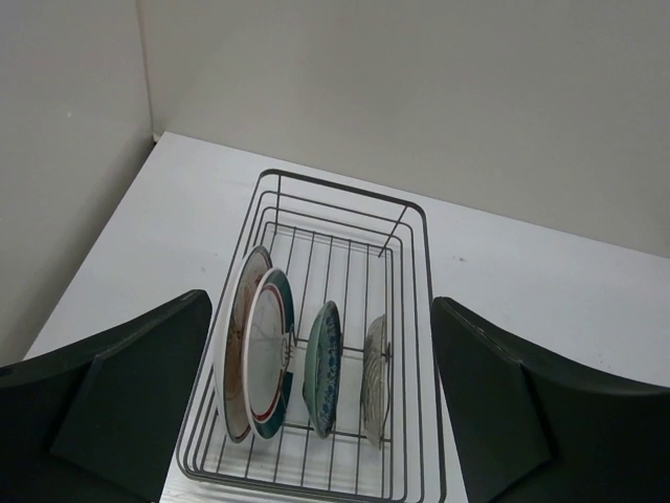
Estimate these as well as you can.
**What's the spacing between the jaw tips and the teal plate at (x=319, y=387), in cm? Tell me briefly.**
I'd put it at 30.6 cm.

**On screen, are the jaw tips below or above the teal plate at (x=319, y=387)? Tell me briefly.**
In the picture, the jaw tips are above the teal plate at (x=319, y=387).

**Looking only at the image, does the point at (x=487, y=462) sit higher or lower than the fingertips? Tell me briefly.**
The point at (x=487, y=462) is lower in the image.

